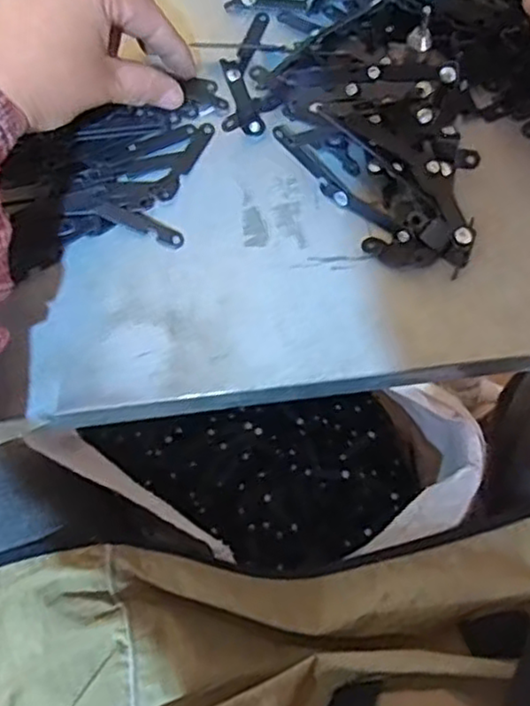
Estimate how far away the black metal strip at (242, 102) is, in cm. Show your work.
Edges: (239, 64), (242, 131)
True span ≈ 3.7 cm
Span in the image = √((242 − 239)² + (131 − 64)²) = 67 px
Focal length ≈ 680 px
Distance from the camera = focal length × true span / span in the image = 680 × 3.7 / 67 = 37.6 cm
